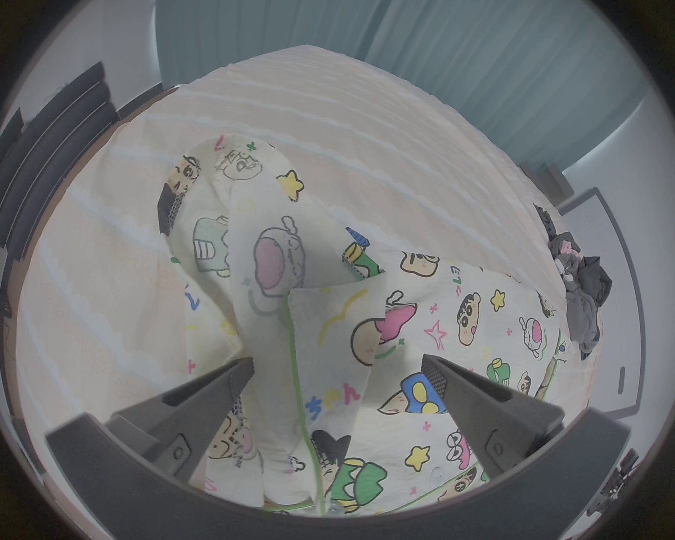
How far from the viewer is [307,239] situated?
13.2 centimetres

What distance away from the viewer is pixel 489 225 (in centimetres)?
23.7

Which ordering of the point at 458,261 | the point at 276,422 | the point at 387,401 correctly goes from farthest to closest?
the point at 458,261
the point at 387,401
the point at 276,422

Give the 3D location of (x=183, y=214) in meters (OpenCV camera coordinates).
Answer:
(-0.117, -0.042, 0.110)

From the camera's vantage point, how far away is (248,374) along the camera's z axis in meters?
0.082

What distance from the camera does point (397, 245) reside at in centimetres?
15.6

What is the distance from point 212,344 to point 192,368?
0.020 m

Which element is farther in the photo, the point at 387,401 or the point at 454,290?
the point at 454,290

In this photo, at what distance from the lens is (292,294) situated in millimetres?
106

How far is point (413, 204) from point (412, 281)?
3.64 inches

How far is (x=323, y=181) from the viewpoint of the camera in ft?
0.518

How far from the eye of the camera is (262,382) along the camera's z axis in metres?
0.092

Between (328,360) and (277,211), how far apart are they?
0.110 metres

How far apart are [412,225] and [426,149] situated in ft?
0.646

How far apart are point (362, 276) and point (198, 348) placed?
11.6cm

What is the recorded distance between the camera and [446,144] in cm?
30.4

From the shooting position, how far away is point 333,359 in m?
0.095

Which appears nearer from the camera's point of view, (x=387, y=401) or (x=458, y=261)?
(x=387, y=401)

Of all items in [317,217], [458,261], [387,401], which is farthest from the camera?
[458,261]

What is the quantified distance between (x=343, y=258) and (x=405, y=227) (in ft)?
0.254

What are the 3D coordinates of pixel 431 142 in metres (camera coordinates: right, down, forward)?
(0.179, -0.242, 0.278)

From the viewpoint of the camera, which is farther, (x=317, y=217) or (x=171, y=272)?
(x=317, y=217)

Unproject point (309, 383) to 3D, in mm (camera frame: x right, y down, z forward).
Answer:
(-15, 59, 86)
